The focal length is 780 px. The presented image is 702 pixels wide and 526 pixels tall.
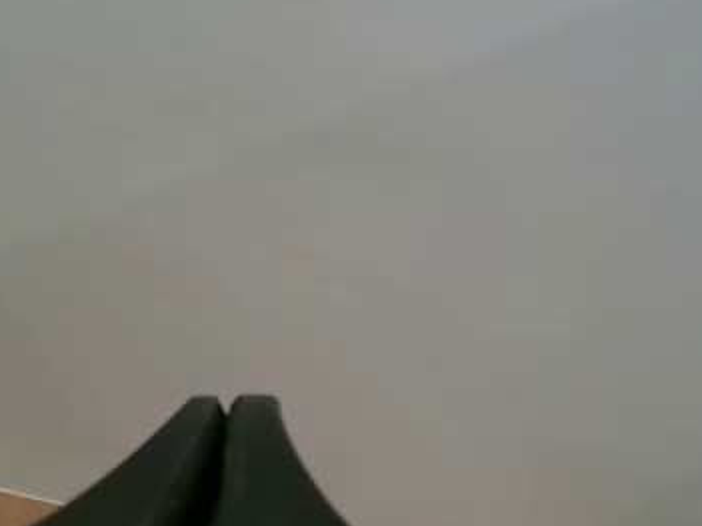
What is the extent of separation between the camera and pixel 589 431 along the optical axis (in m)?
0.421

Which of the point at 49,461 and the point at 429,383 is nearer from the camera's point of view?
the point at 429,383

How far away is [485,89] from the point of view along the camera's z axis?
30.9 centimetres

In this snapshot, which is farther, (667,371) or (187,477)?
(667,371)

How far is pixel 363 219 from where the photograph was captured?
0.350 metres

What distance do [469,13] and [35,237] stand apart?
229mm

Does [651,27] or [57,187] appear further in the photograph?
[57,187]

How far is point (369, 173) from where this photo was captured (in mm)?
336

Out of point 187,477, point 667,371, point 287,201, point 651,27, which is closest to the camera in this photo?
point 187,477

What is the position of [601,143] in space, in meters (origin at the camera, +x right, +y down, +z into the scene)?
(0.102, -0.050, 0.320)

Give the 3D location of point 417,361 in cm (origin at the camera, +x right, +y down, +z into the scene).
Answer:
(3.3, 4.9, 39.9)

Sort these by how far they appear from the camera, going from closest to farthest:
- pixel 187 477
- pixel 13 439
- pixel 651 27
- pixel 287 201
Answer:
1. pixel 187 477
2. pixel 651 27
3. pixel 287 201
4. pixel 13 439

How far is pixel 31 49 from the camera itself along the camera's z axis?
0.312m

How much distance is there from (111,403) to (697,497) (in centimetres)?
33.3

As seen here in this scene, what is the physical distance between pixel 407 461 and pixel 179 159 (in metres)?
0.219

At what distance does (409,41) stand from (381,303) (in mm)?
132

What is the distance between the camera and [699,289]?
0.360m

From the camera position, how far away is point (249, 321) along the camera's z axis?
392mm

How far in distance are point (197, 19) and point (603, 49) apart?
158 millimetres

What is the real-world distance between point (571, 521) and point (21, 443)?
33.1 centimetres

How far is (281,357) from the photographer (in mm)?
405

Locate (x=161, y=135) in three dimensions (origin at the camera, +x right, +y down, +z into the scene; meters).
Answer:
(-0.083, -0.056, 0.332)

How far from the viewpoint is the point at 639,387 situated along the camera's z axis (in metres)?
0.399
